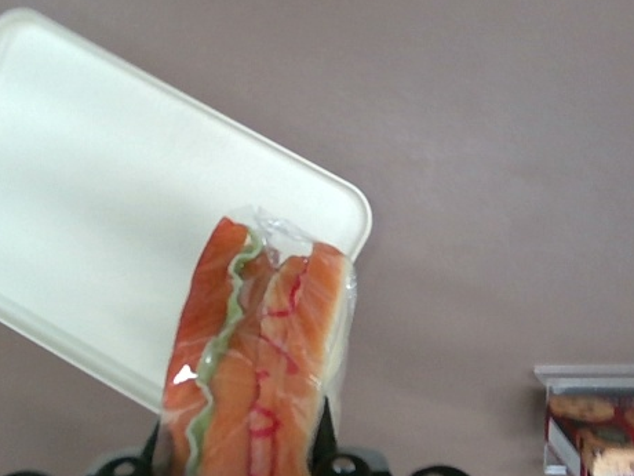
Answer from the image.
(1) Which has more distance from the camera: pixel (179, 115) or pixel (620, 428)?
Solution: pixel (179, 115)
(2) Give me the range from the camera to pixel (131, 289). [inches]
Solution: 18.8
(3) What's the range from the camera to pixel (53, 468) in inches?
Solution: 19.7
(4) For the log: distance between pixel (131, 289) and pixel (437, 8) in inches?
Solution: 14.2
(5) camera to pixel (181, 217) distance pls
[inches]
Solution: 18.4
